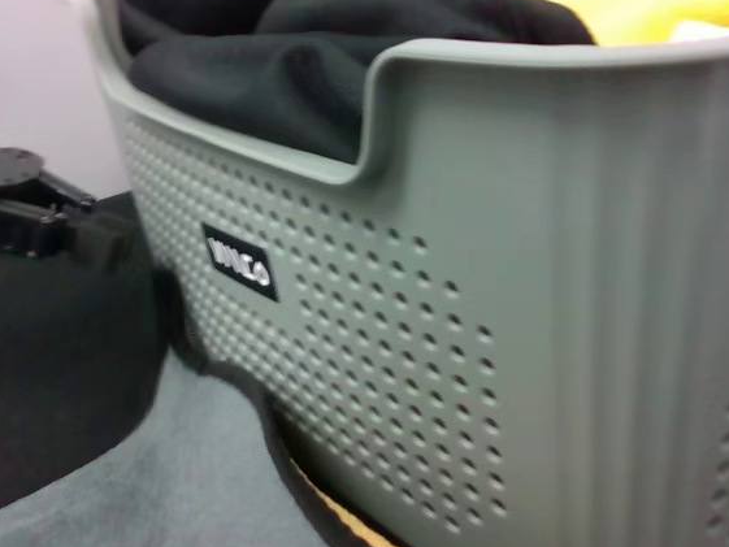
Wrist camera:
<question>Which sits closer to the camera, the spot at pixel (673, 235) or the spot at pixel (528, 476), in this frame? Reply in plain English.</question>
<answer>The nearer to the camera, of the spot at pixel (673, 235) and the spot at pixel (528, 476), is the spot at pixel (673, 235).</answer>
<question>Which has more distance from the camera: the spot at pixel (185, 390) or the spot at pixel (282, 283)? Reply in plain English.</question>
<answer>For the spot at pixel (282, 283) versus the spot at pixel (185, 390), the deeper object is the spot at pixel (185, 390).</answer>
<question>What's the camera depth reading for the spot at pixel (721, 330)? Report lengths in m. Reply in plain English.</question>
<answer>The spot at pixel (721, 330) lies at roughly 0.178 m from the camera.</answer>
<question>What's the distance from my viewpoint to the spot at pixel (159, 42)? Report lengths in m. Reply in plain English.</question>
<answer>Relative to the camera, the spot at pixel (159, 42) sits at a depth of 0.314 m.</answer>
<question>What depth does the camera see the spot at pixel (208, 480) at? Report lengths in m. Reply in plain English.</question>
<answer>The distance from the camera to the spot at pixel (208, 480) comes out to 0.318 m.</answer>
<question>What is the Euclidean distance between the spot at pixel (185, 390) and the spot at pixel (208, 480)? Report lengths in m. Reply in plain English.</question>
<answer>The 3D distance between the spot at pixel (185, 390) and the spot at pixel (208, 480) comes to 0.065 m.</answer>
